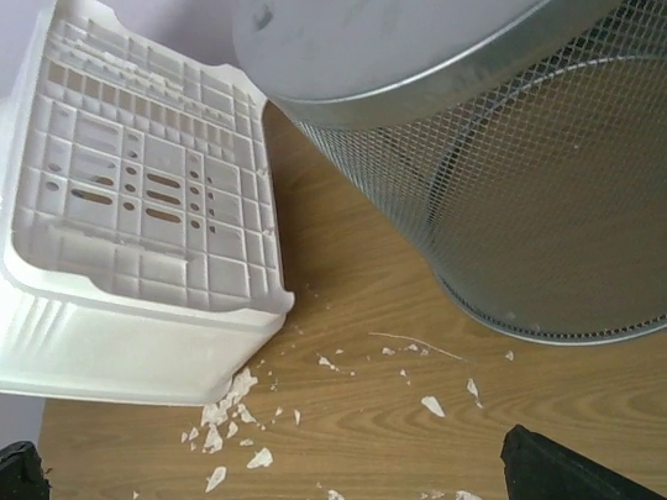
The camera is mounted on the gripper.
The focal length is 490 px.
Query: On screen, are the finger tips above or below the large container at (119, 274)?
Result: below
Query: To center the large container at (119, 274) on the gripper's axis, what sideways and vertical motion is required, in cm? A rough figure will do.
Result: left by 11 centimetres, then down by 7 centimetres
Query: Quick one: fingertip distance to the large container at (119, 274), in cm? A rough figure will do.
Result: 28 centimetres
